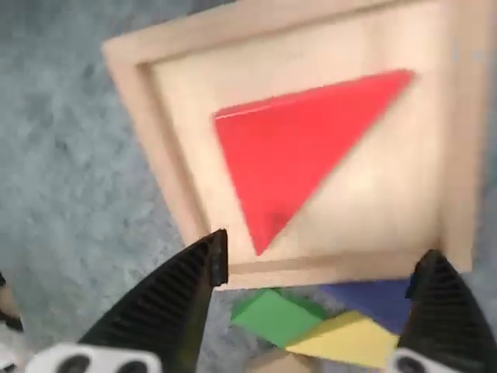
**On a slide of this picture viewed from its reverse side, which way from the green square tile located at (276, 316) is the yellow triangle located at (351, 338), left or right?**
left

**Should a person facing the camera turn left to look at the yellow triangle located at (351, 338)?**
yes

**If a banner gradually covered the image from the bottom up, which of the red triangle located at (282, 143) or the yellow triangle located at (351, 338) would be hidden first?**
the yellow triangle

